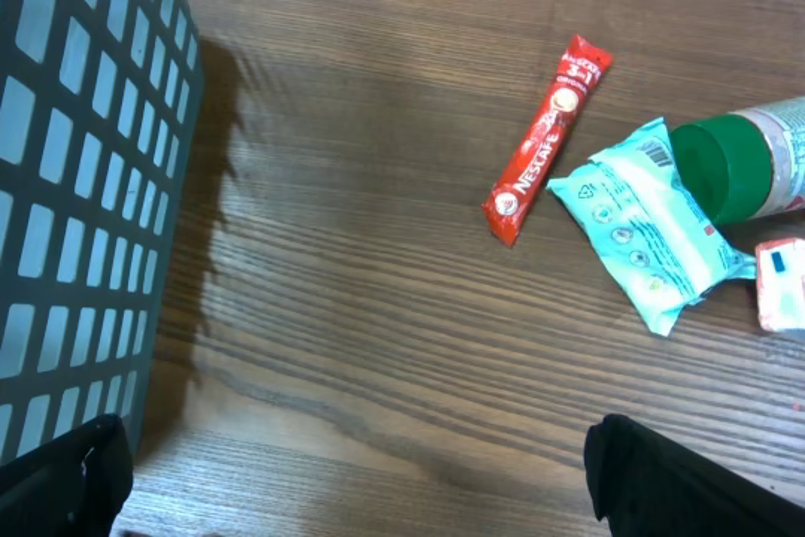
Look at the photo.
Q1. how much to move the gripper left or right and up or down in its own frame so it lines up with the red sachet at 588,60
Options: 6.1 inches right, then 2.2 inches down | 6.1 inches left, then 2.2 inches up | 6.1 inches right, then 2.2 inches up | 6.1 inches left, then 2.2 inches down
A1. 6.1 inches right, then 2.2 inches up

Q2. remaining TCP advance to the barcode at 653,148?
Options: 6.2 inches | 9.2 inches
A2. 9.2 inches

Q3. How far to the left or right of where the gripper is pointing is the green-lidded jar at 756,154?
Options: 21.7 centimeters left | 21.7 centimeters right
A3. 21.7 centimeters right

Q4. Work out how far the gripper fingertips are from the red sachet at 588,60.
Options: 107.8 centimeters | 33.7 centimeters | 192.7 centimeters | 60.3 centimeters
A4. 33.7 centimeters

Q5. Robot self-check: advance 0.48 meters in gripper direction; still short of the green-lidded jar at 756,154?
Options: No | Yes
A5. No

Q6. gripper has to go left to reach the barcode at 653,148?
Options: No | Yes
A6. No

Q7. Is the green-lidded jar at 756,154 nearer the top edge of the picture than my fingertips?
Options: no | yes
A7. yes

